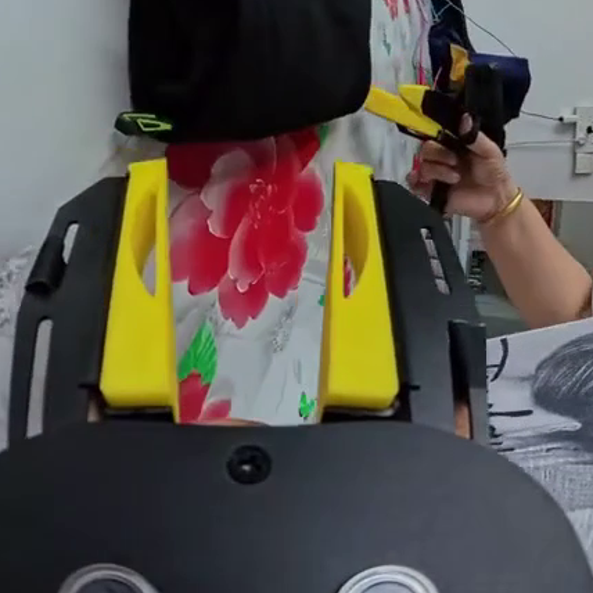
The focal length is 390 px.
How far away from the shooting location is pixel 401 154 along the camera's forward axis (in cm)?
59.1

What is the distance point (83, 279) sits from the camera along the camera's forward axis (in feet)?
0.261

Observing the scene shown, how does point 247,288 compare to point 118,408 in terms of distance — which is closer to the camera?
point 118,408

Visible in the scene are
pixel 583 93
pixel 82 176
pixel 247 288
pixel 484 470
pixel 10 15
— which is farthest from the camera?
pixel 583 93

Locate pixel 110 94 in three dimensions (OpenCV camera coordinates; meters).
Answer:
(-0.079, -0.081, 0.135)

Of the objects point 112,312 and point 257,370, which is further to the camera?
point 257,370

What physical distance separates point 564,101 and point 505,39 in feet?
1.088

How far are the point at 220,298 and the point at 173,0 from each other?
16.3cm

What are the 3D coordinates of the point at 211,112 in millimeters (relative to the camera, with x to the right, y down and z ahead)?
(-37, -78, 153)

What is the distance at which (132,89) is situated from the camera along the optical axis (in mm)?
143

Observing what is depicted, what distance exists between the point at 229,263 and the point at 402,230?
5.91 inches

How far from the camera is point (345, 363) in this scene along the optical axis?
7.6cm

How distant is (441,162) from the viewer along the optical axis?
1.438ft

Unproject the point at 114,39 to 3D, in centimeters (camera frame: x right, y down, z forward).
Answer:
(-7.8, -10.5, 12.8)

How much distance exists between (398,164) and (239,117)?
0.472 meters

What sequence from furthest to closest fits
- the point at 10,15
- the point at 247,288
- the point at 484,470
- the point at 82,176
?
the point at 247,288 > the point at 82,176 > the point at 10,15 > the point at 484,470

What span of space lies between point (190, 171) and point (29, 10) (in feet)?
0.360

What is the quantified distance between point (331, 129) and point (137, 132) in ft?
0.735

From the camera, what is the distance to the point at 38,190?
4.75 inches

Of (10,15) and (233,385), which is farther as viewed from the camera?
(233,385)

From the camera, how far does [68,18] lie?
0.107 meters

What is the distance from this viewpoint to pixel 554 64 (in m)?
1.098

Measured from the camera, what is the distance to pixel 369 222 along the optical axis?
98 mm
